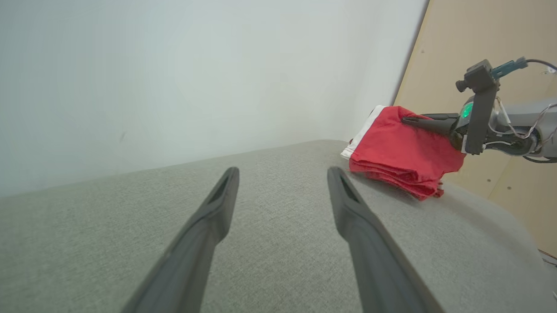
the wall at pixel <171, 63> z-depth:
382 millimeters.
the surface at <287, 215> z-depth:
235 millimeters.
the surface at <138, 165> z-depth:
411 millimeters.
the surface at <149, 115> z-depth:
390 millimeters.
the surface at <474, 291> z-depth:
191 millimeters.
